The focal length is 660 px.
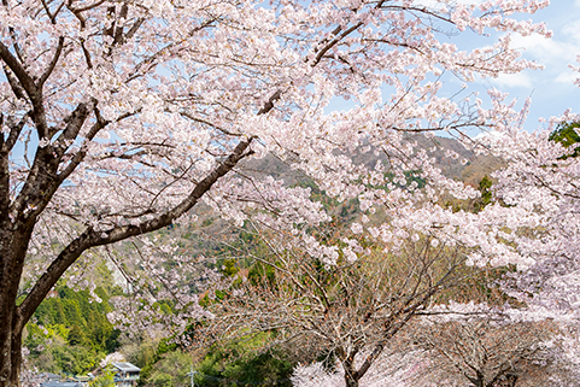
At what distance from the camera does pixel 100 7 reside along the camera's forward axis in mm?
6915

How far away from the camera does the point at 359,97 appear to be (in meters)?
7.65

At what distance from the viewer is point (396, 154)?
9077 mm

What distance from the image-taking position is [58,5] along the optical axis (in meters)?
7.42

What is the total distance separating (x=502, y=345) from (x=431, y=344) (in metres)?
2.14

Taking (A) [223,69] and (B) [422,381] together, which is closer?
(A) [223,69]

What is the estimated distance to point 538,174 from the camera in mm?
14303

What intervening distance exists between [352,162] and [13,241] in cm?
440

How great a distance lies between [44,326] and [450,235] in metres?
6.15

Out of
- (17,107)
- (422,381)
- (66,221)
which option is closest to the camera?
(17,107)

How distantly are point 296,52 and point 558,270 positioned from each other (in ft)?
32.0

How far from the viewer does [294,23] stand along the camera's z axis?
24.0 feet

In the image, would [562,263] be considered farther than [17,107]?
Yes

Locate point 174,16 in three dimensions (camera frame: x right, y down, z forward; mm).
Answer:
(-1102, -1648, 6252)

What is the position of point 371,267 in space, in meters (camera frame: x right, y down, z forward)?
(1.85, 1.75, 15.93)

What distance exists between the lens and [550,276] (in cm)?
1519

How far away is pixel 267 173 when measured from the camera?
920 cm

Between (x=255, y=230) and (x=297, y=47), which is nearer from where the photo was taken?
(x=297, y=47)

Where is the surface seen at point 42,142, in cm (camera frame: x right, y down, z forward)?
(-280, -58, 726)

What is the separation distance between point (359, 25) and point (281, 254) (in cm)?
715

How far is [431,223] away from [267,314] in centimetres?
560

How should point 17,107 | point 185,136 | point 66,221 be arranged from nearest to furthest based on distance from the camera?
point 185,136, point 17,107, point 66,221

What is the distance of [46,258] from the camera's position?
10255mm
